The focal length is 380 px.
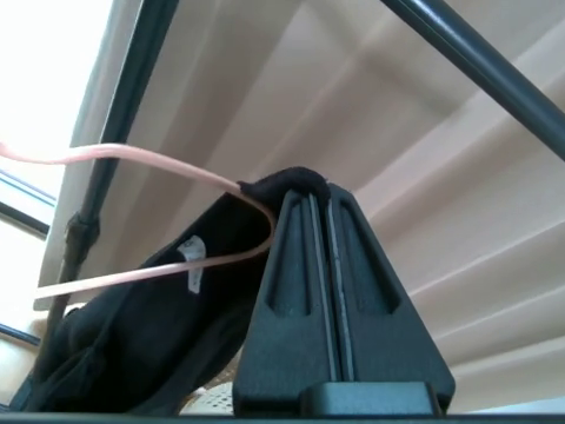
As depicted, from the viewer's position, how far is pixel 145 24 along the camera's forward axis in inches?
9.70

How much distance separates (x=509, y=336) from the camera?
0.700 metres

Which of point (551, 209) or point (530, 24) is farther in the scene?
point (551, 209)

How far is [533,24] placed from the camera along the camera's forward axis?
1.138 feet

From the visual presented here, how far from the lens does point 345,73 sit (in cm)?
48.6

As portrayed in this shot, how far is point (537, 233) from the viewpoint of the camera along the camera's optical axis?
0.511 metres

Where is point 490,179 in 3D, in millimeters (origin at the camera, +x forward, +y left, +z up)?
(512, -285, 44)

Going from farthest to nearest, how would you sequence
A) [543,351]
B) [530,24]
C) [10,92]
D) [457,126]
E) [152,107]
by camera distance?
1. [10,92]
2. [543,351]
3. [152,107]
4. [457,126]
5. [530,24]

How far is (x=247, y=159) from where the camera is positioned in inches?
23.75

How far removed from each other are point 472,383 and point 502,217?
57.8cm

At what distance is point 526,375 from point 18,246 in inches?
54.13

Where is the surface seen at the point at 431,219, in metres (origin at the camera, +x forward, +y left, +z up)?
(0.579, -0.230, -0.012)

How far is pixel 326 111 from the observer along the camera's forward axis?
1.738ft

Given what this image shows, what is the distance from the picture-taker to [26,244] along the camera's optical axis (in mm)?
1140

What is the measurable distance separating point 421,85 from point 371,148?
0.330 ft

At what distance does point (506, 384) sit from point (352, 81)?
2.662ft

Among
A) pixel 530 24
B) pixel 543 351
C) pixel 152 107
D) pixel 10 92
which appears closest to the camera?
pixel 530 24

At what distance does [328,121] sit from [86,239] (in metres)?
0.344

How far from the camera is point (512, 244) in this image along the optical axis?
1.723 ft

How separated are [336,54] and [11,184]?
44.38 inches

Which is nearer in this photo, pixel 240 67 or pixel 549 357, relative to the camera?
pixel 240 67

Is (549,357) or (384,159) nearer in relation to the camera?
(384,159)

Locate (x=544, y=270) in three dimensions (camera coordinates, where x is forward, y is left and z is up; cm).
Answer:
(55.1, -39.0, -8.7)
